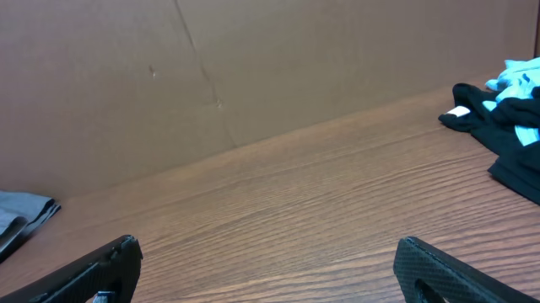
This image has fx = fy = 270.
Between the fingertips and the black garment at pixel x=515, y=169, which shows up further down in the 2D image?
the fingertips
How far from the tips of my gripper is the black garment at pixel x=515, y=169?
0.353 m
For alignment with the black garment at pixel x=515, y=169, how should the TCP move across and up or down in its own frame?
0.279 m to the right, 0.076 m down
